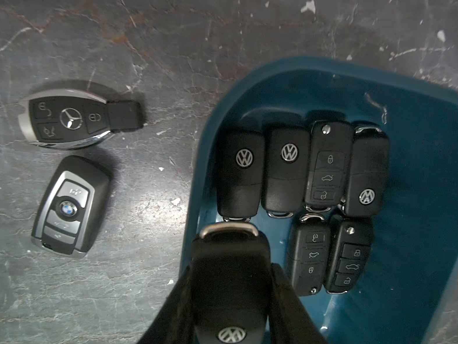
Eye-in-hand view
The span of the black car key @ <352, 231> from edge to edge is 0.03m.
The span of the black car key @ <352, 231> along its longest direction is 0.06m.
